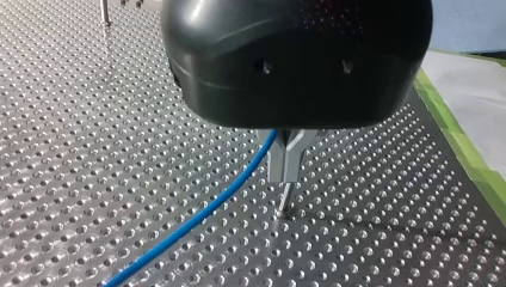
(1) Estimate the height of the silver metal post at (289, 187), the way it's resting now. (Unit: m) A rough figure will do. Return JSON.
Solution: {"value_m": 0.04}
